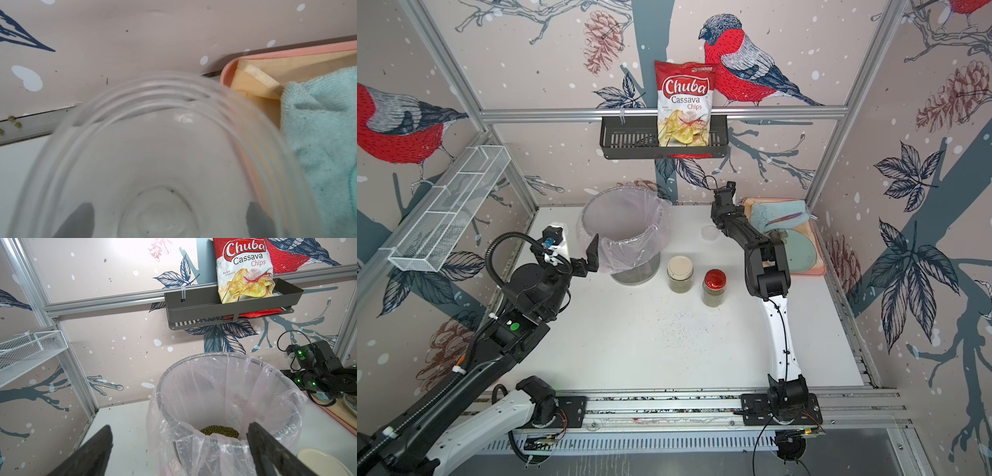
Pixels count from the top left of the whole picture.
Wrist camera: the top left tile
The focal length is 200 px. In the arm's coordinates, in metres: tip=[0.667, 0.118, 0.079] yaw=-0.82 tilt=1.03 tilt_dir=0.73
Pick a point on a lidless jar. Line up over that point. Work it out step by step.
Lidless jar: pixel (160, 184)
Spot straight below the gripper: (165, 220)
Gap right in the image ~ -0.006 m
Gap up in the image ~ 0.023 m
Image right, in the arm's axes = (cos(yaw), sin(yaw)) = (cos(-0.82), sin(-0.82)) = (0.682, -0.731)
Image up, in the arm's axes = (-sin(yaw), cos(yaw)) = (0.731, 0.682)
Move = gap right * image right + gap up * image up = -0.006 * (0.682, -0.731) + 0.023 * (0.731, 0.682) = (0.013, 0.020) m
Goal = tip + move = (0.667, 0.118) + (0.013, 0.020) = (0.680, 0.138) m
Length of the move = sqrt(0.013**2 + 0.020**2) = 0.024 m
Already lined up (within 0.02 m)? 0.024 >= 0.02, so no
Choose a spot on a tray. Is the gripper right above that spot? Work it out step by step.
Tray: pixel (321, 50)
Spot straight below the gripper: (165, 220)
Gap right in the image ~ 0.158 m
Gap up in the image ~ 0.146 m
Image right, in the arm's axes = (cos(yaw), sin(yaw)) = (cos(-0.82), sin(-0.82)) = (0.682, -0.731)
Image up, in the arm's axes = (-sin(yaw), cos(yaw)) = (0.731, 0.682)
Move = gap right * image right + gap up * image up = 0.158 * (0.682, -0.731) + 0.146 * (0.731, 0.682) = (0.214, -0.016) m
Goal = tip + move = (0.667, 0.118) + (0.214, -0.016) = (0.881, 0.102) m
Length of the move = sqrt(0.214**2 + (-0.016)**2) = 0.215 m
Lined up (within 0.02 m)? 0.215 >= 0.02, so no
